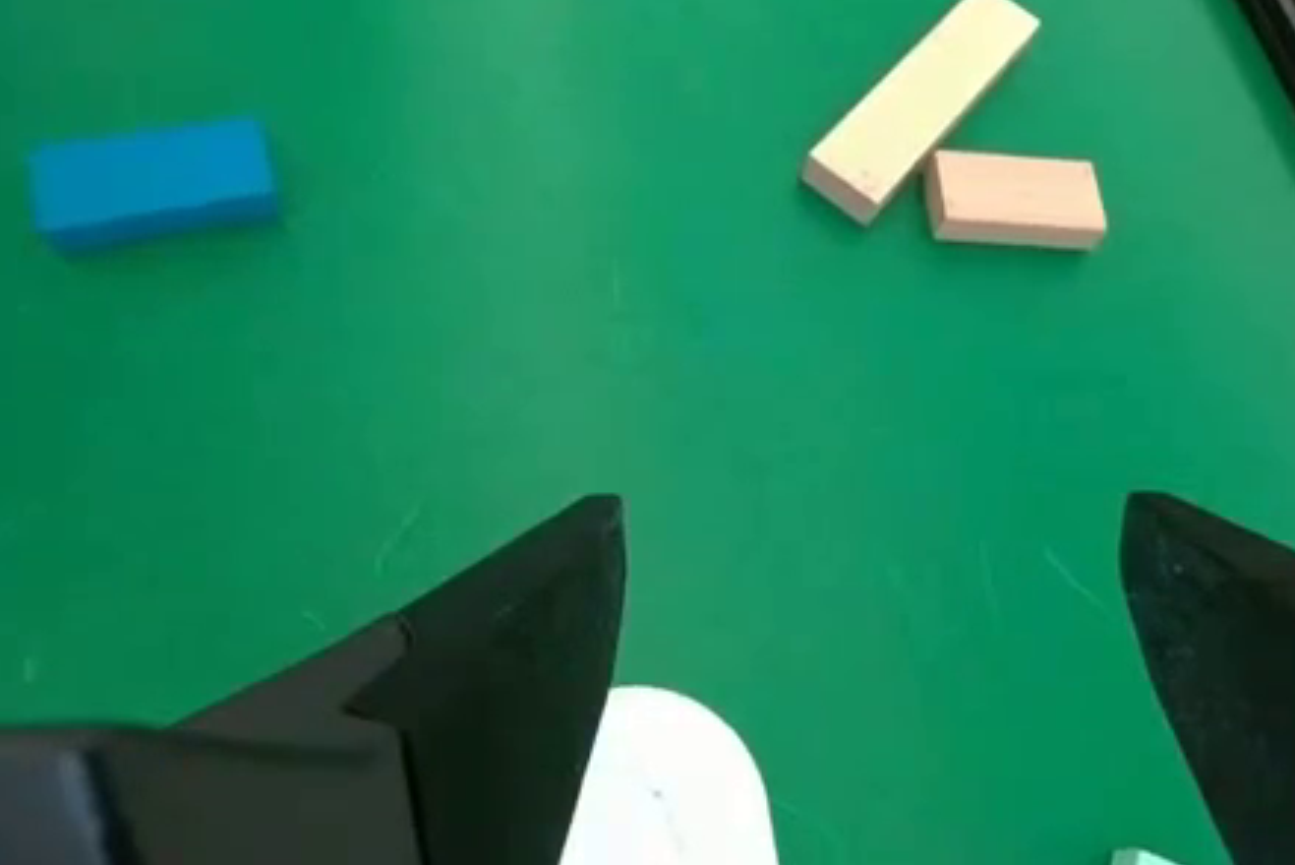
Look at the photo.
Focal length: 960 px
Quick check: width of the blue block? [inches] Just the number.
1.2
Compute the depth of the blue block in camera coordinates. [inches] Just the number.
10.5
